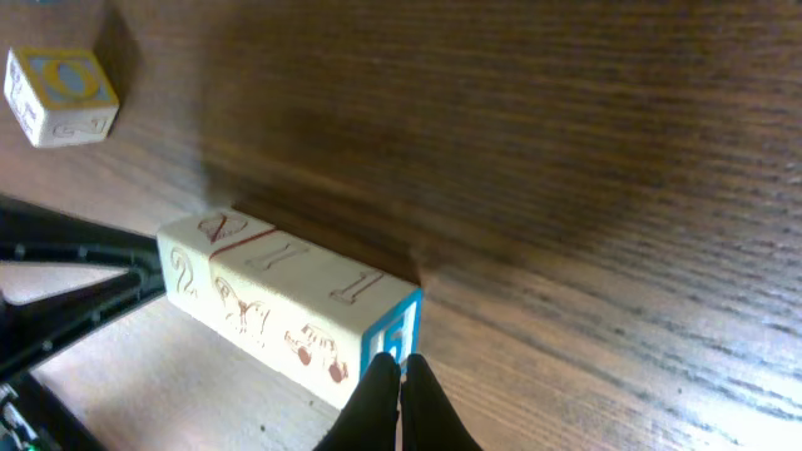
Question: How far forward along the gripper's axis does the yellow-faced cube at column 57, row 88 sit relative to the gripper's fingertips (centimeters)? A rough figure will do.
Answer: Close to 11cm.

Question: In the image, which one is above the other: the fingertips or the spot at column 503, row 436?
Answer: The fingertips appear above the spot at column 503, row 436 in the image.

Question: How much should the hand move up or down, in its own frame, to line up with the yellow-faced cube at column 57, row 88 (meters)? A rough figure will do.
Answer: You'd move 0.05m up.

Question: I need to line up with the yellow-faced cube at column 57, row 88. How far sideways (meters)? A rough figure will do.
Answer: Should be 0.15m left.

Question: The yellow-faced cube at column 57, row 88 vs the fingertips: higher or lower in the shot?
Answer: The yellow-faced cube at column 57, row 88 is higher in the shot.

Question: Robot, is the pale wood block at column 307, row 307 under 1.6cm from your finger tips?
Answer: No.

